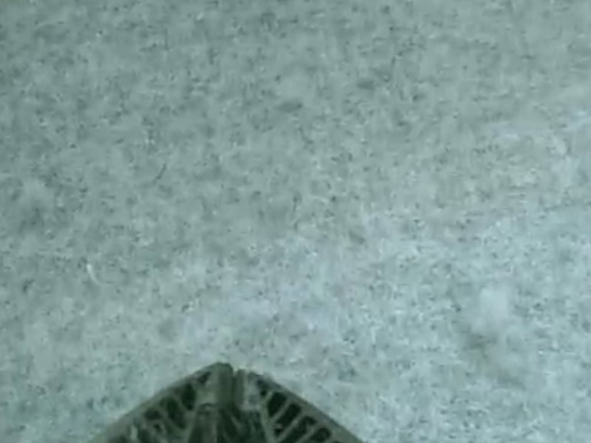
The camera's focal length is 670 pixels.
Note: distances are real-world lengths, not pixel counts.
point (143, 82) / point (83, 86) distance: 2 centimetres
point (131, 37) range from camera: 26 centimetres
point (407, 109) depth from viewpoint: 23 centimetres
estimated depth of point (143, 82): 25 centimetres
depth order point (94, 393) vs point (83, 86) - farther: point (83, 86)
